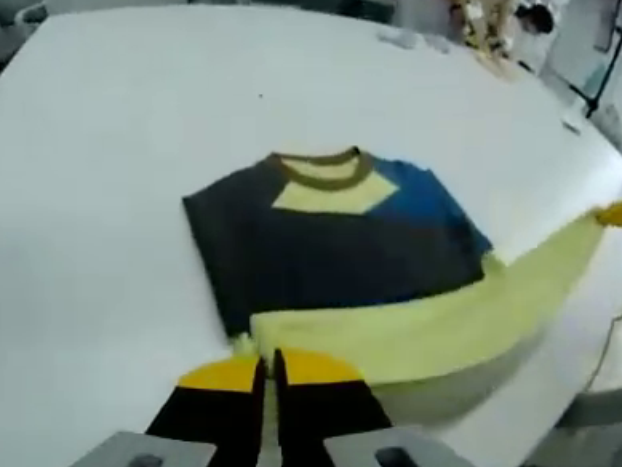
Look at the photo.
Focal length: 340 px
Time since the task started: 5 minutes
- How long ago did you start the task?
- 5 minutes ago
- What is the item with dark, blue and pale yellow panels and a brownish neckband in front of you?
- It is a shirt, partly folded.
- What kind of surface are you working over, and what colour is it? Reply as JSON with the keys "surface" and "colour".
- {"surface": "table", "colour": "white"}
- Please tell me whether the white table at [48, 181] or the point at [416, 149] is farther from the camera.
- The point at [416, 149]
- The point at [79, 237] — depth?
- 0.264m
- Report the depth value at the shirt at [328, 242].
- 0.333m
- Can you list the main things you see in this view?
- I see a multicoloured shirt on a white table, my gripper with yellow and black fingers, another yellow tip at the right edge, and some blurry clutter in the background.
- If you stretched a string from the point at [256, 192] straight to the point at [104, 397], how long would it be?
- 0.248m
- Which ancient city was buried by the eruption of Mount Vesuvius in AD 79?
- Pompeii
